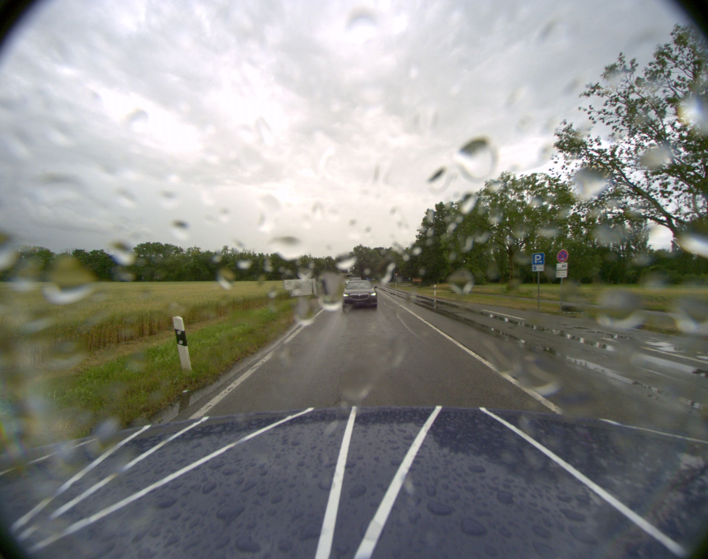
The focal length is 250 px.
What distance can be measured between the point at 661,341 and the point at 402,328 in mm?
6936

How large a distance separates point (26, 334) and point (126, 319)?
243 cm

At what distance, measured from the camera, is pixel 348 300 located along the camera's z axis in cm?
1275

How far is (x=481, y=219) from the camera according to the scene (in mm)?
27637

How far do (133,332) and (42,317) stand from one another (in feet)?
7.62

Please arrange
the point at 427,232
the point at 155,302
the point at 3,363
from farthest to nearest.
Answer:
the point at 427,232 → the point at 155,302 → the point at 3,363

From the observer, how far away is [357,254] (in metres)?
79.4

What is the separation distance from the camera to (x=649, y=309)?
1333cm

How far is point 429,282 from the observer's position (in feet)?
174

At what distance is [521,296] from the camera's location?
23.2 m

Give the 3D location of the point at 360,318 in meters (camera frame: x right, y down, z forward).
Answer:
(0.19, 1.50, 10.37)

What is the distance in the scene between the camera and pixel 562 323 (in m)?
9.38

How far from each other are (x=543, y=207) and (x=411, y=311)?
1803cm

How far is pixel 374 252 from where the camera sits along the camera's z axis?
78.0 m

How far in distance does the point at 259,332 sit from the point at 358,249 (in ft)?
238

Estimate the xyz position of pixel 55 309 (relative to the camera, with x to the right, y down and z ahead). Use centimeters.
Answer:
(-1130, 104, 938)

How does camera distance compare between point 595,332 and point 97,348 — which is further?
point 595,332

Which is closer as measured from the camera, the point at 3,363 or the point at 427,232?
the point at 3,363

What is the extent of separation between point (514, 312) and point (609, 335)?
560cm

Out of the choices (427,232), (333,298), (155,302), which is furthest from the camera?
(427,232)

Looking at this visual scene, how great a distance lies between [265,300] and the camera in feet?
60.3

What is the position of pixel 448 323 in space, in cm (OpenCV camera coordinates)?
(334, 149, 896)

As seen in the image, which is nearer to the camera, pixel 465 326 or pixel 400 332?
pixel 400 332
